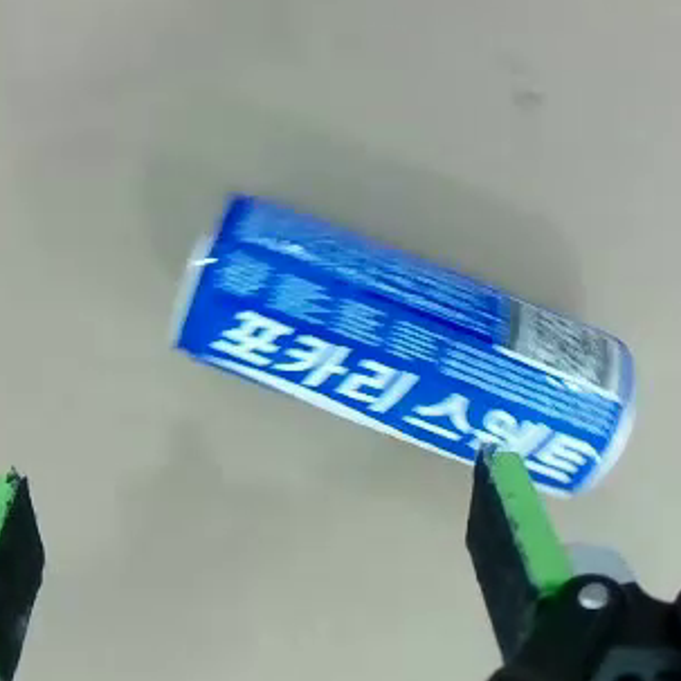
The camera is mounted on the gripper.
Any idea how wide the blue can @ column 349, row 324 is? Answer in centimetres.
Approximately 5 cm.
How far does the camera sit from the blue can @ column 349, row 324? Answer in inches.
It's 9 in away.
